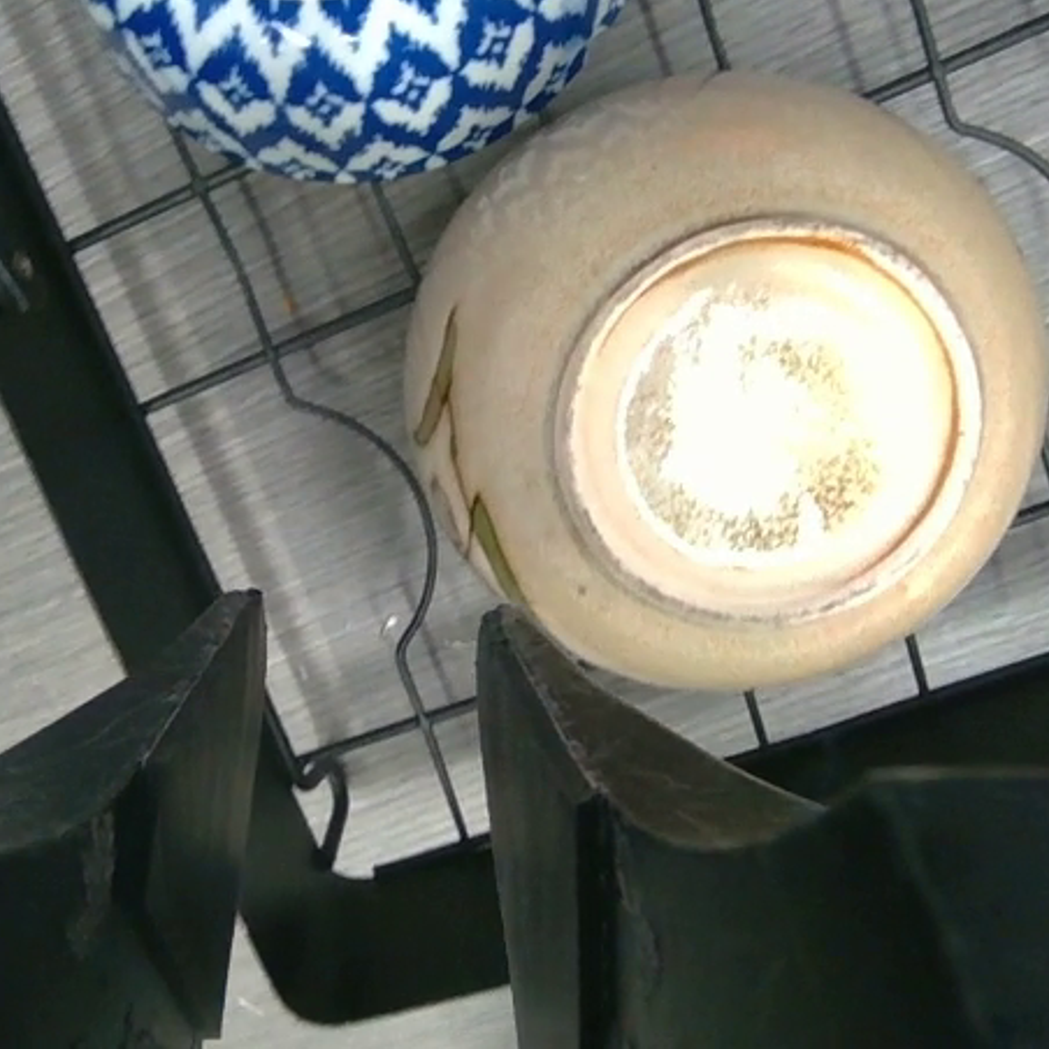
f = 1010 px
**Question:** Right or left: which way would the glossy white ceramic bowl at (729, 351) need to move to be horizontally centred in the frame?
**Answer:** Left.

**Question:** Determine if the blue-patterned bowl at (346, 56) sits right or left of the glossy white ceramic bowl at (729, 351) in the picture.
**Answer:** Left.

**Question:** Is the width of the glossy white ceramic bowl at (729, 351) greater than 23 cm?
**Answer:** No.

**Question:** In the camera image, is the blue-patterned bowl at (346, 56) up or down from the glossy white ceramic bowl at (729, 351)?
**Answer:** Up.

